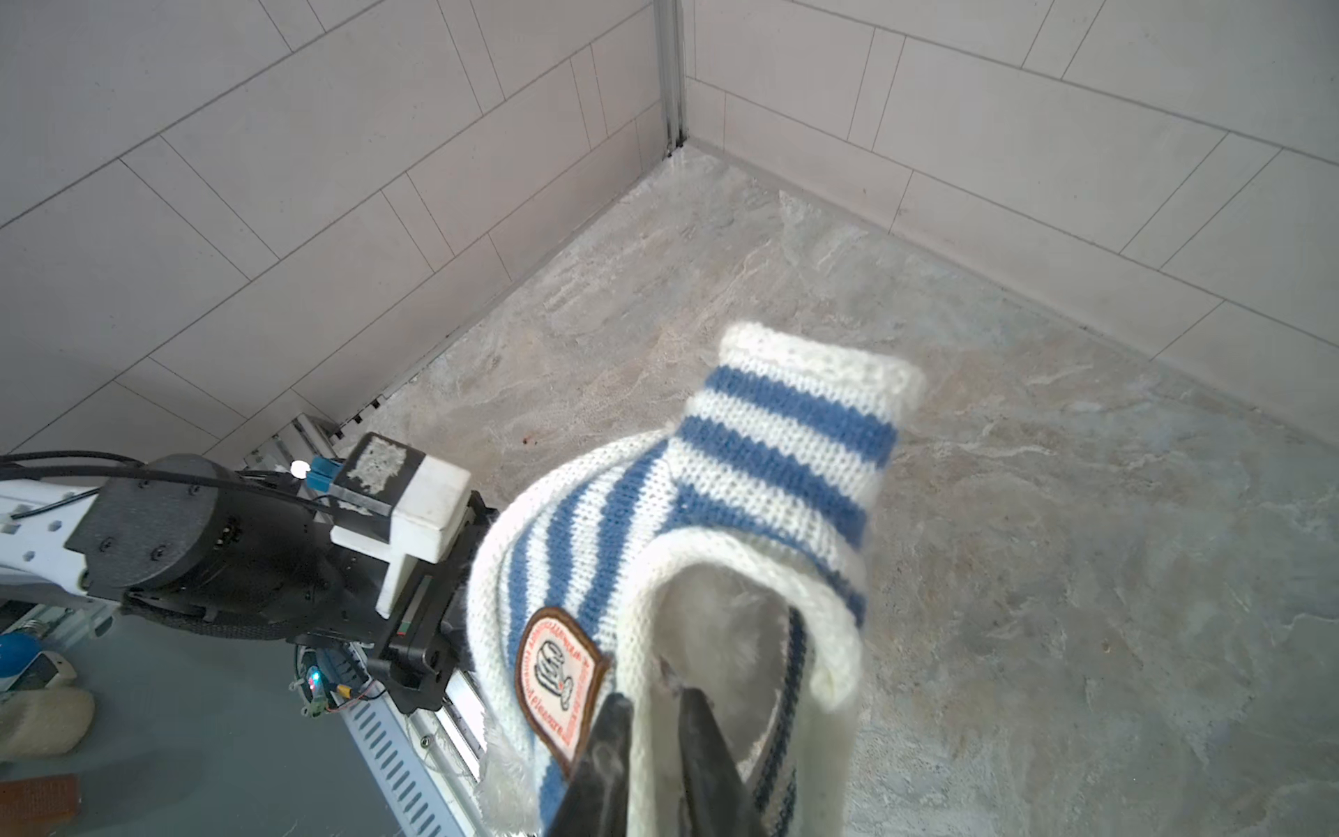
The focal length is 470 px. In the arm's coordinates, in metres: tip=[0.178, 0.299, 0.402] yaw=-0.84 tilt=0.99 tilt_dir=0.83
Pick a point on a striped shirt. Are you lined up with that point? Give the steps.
Striped shirt: at (783, 448)
Going straight down, the gripper lands at: (643, 720)
Offset right in the picture ≈ 0.034 m
Offset up in the picture ≈ 0.046 m
Picture right, in the arm's axes = (cos(yaw), sin(yaw)) = (cos(-0.84), sin(-0.84)) = (0.667, -0.745)
Picture up, in the arm's axes = (-sin(yaw), cos(yaw)) = (0.745, 0.667)
Move = offset right × picture right + offset up × picture up = 0.034 × (0.667, -0.745) + 0.046 × (0.745, 0.667) = (0.057, 0.005) m
Target = tip + move = (0.178, 0.299) + (0.057, 0.005) = (0.235, 0.304) m
Distance to move = √(0.057² + 0.005²) = 0.057 m
Lined up (within 0.02 m)? 0.057 ≥ 0.02, so no
